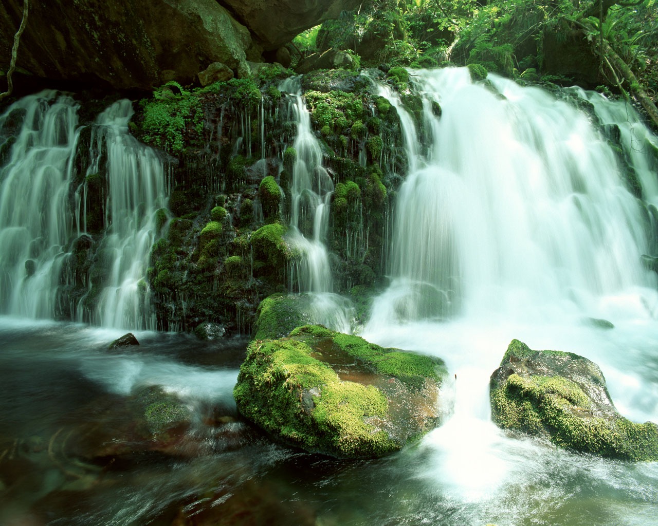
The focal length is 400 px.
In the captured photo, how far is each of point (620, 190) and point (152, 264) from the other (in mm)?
11116

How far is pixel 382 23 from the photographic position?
583 inches

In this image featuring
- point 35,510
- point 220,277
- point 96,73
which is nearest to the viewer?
point 35,510

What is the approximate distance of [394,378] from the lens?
4.34 meters

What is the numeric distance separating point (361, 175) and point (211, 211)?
3301mm

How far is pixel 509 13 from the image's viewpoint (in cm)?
1522

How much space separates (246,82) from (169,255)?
4.98 metres

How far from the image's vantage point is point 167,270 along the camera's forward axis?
7.60 meters

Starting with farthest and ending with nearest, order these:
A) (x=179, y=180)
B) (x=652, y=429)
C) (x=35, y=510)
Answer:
(x=179, y=180) > (x=652, y=429) > (x=35, y=510)

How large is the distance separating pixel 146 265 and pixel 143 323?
4.08ft

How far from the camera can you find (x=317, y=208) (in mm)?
8289

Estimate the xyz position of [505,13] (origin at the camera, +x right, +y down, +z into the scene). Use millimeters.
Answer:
(6848, -9726, 15508)

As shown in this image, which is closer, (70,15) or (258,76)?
(70,15)

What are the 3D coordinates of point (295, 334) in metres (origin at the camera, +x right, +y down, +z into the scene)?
(-0.46, 0.96, 5.39)

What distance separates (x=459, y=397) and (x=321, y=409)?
1730mm

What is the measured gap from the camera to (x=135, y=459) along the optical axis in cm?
354

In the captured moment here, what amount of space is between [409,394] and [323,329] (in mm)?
1734

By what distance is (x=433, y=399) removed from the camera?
425cm

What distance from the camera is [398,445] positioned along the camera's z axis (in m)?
3.67

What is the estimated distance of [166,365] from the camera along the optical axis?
5855 millimetres

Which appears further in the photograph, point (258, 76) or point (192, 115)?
point (258, 76)

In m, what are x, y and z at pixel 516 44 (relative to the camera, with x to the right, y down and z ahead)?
(7.56, -8.81, 16.09)

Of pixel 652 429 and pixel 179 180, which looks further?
pixel 179 180
